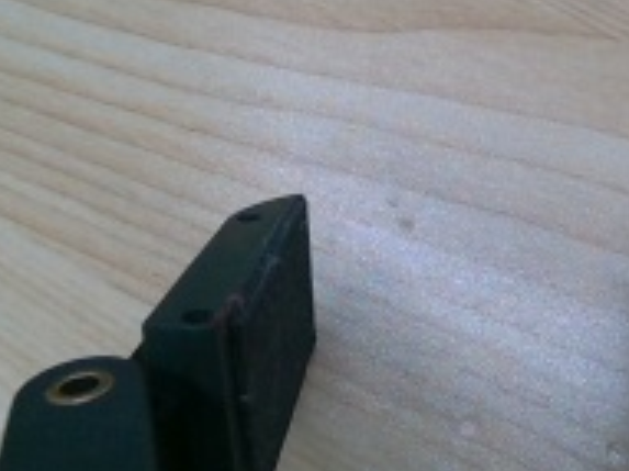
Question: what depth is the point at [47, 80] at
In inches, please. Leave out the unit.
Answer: 5.6

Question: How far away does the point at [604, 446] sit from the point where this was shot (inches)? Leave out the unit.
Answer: 3.7

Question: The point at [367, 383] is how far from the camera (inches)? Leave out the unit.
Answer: 4.1

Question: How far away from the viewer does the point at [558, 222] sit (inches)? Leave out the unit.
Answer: 4.4

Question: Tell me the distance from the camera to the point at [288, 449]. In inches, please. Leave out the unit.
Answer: 4.0

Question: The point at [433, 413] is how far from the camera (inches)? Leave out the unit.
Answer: 3.9

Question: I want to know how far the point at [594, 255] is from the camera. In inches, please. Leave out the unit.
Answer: 4.2

